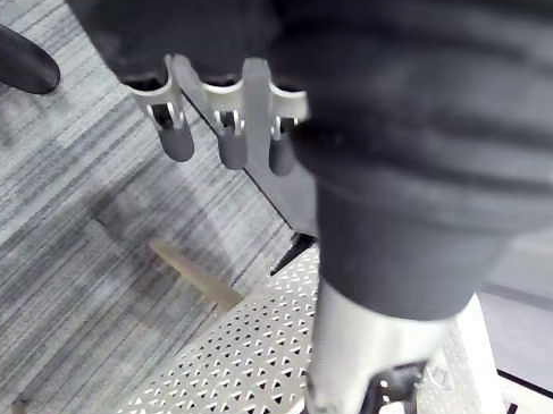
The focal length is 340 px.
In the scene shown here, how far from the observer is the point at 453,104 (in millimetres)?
46

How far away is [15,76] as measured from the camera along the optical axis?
478 mm

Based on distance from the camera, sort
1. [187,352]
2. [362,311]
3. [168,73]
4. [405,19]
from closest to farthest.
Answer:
[405,19] < [362,311] < [168,73] < [187,352]

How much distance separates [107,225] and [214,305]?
11.19 inches

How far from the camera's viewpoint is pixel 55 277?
0.55 meters

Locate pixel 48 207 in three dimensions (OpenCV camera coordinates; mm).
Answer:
(-360, 1, 542)

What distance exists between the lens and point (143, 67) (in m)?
0.09

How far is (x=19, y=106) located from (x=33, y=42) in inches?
3.54

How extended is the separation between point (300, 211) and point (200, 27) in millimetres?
664

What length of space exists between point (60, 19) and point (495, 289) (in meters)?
0.76

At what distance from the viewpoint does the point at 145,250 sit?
63.8 centimetres

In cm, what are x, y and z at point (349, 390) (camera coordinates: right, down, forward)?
(1.7, 4.3, 7.6)

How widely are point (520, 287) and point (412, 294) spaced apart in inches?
20.07

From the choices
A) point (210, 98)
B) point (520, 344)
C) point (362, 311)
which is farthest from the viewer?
point (520, 344)

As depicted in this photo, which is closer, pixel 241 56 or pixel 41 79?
pixel 241 56

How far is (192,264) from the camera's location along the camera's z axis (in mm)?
543

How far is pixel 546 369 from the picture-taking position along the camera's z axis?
0.44 meters

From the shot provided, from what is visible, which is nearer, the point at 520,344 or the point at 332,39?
the point at 332,39

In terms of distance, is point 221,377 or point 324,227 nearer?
point 324,227

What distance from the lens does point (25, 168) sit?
0.52m

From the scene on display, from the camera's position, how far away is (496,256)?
6.1 centimetres

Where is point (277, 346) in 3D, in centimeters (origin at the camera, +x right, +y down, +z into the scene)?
(0.1, 9.9, 23.4)

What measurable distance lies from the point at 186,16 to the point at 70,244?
60.3 cm
